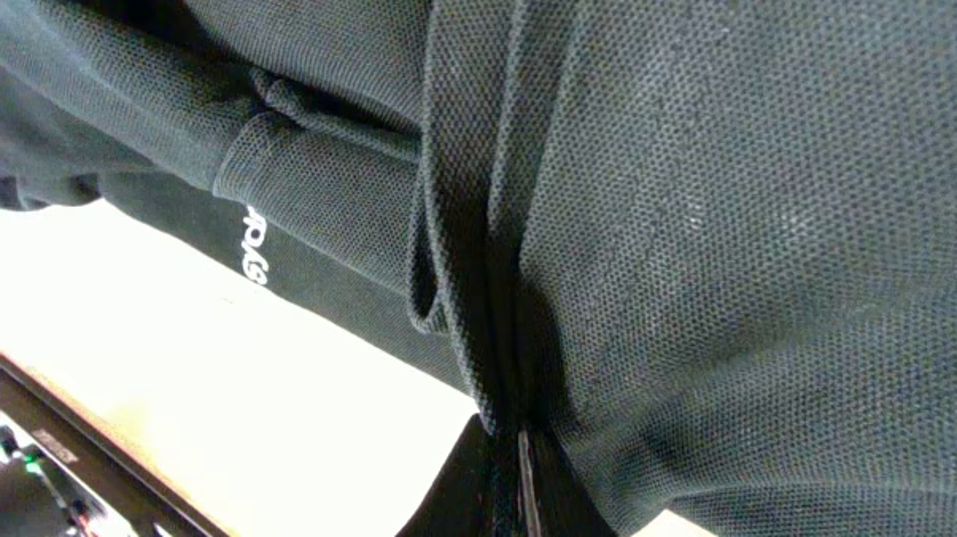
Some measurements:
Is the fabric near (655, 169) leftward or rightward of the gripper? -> Right.
